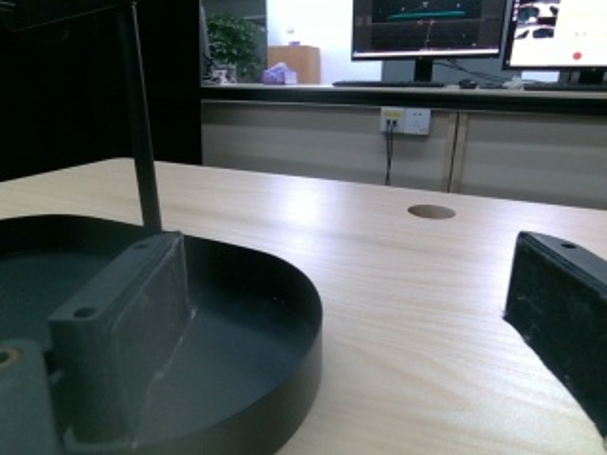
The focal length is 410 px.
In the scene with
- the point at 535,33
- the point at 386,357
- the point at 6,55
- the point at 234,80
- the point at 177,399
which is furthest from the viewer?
the point at 234,80

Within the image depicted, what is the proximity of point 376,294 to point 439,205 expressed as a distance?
21.8 cm

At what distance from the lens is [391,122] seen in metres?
1.389

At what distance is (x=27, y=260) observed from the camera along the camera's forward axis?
1.036ft

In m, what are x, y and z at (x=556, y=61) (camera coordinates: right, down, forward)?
(0.874, -0.573, 1.395)

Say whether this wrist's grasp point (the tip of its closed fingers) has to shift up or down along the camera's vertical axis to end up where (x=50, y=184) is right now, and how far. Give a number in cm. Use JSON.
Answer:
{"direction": "up", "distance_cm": 6.4}

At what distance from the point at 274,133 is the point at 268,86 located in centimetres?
18.2

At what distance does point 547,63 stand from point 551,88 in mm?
271

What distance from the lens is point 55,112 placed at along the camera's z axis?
3.568ft

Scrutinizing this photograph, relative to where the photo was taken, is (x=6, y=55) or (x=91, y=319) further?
(x=6, y=55)

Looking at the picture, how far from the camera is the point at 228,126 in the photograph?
1688mm

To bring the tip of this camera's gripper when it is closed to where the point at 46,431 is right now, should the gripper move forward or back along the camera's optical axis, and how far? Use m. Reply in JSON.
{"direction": "back", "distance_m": 0.065}

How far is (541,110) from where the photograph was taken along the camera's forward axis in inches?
45.27

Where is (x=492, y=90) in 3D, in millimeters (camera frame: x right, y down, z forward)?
(575, -419, 1238)

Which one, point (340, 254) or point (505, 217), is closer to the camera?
point (340, 254)

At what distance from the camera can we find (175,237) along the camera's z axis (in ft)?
0.326

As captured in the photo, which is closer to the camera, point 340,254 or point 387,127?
point 340,254

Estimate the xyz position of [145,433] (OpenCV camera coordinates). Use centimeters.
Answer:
(-6.2, 8.1, 16.3)

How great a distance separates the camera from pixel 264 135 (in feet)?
5.342

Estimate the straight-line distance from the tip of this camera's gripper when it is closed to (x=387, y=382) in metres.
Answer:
0.110

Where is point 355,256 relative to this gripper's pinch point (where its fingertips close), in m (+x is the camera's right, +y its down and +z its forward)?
(0.031, 0.017, 0.218)

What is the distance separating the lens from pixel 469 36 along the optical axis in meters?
1.522

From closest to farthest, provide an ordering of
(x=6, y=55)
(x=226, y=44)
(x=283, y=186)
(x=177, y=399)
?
(x=177, y=399)
(x=283, y=186)
(x=6, y=55)
(x=226, y=44)

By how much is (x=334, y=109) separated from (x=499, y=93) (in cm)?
54.4

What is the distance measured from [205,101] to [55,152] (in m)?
0.692

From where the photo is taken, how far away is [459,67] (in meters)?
1.663

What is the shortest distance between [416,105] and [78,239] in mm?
1202
